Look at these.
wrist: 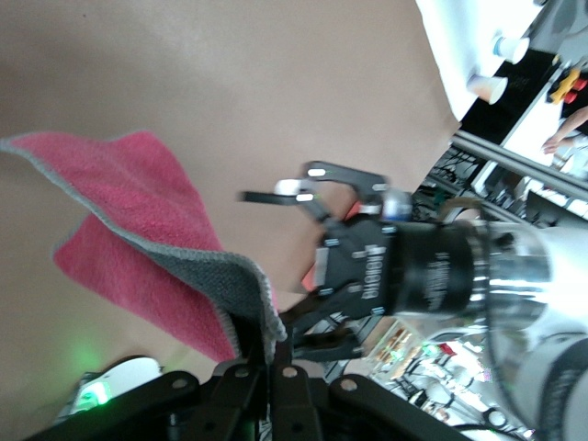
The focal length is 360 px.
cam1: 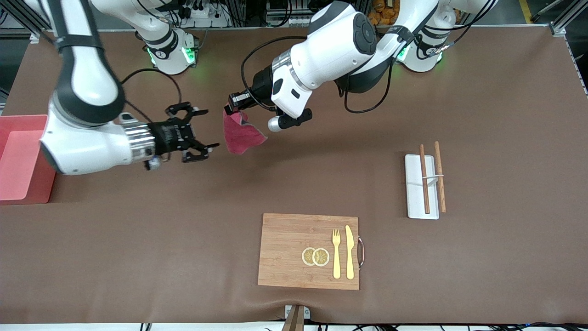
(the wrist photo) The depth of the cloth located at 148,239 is 15.8 cm.
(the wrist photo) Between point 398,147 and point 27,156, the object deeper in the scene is point 398,147.
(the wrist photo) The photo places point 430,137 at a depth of 111.4 cm.
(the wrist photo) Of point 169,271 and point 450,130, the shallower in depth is point 169,271.
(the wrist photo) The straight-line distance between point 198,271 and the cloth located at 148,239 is 3.0 cm.
